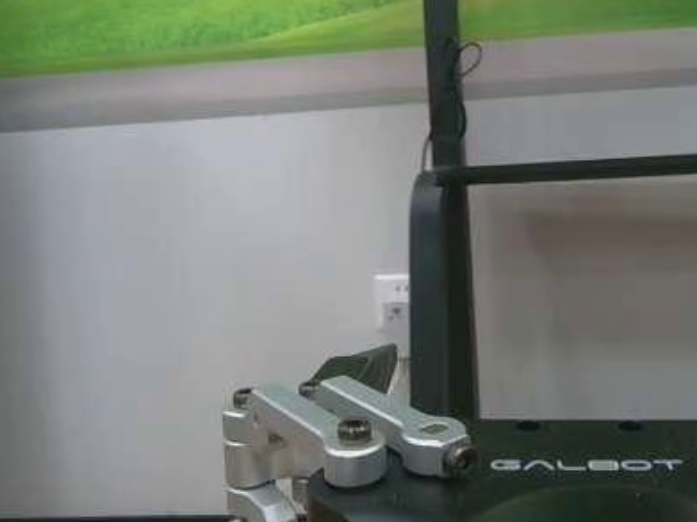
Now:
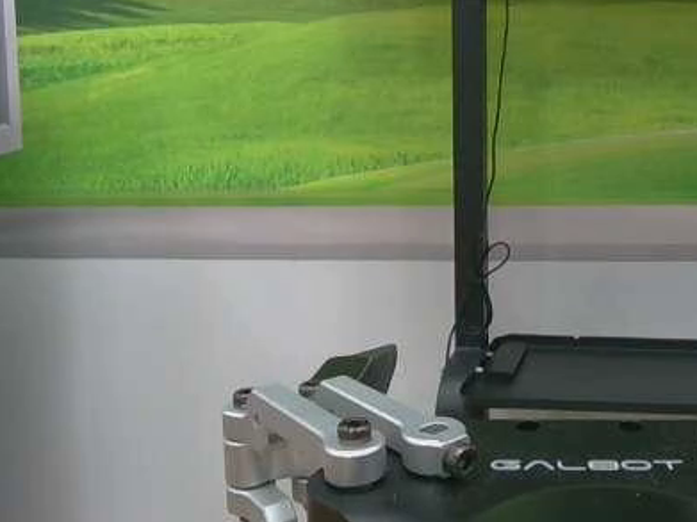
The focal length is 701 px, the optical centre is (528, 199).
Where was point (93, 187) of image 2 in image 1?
[58, 55]
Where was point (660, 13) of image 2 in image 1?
out of view
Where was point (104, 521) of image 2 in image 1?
[80, 405]
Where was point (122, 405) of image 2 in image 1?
[94, 280]
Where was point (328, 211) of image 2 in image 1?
[299, 61]
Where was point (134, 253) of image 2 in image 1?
[102, 120]
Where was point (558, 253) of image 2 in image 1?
[536, 88]
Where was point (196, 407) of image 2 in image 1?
[171, 276]
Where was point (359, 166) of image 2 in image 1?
[328, 12]
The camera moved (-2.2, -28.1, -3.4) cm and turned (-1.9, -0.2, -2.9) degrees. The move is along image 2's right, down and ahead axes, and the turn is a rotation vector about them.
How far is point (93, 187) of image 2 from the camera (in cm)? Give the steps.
Same point in image 1: (58, 55)
Lens distortion: small
Without the rotation = (58, 55) rotated by (1.9, 0.2, 2.9) degrees = (66, 7)
Shift in y = 7 - 187 = -180 px
Pixels from centre = 7 - 199 = -192 px
Depth = (focal length · move down - pixels from centre · move ahead) / shift = (701 · (-28.1) - (-192) · (-3.4)) / (-180) = (-19698.1 - 652.8) / (-180) = -20350.9 / (-180) = 113.1 cm
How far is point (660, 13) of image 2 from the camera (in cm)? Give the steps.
Same point in image 1: out of view, so can't triangulate
Depth ≈ 102.7 cm
